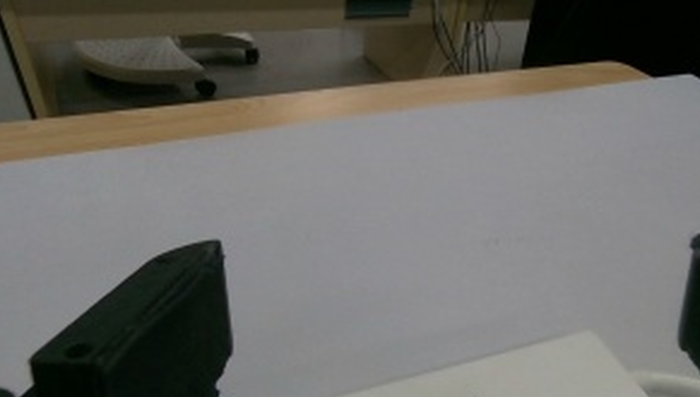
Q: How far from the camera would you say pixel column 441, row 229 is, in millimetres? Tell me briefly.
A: 317 millimetres or so.
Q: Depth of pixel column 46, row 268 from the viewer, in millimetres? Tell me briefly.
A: 272 millimetres.
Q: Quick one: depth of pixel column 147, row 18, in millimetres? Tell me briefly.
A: Maybe 1311 millimetres.
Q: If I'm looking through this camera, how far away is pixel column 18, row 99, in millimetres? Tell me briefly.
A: Looks like 1245 millimetres.
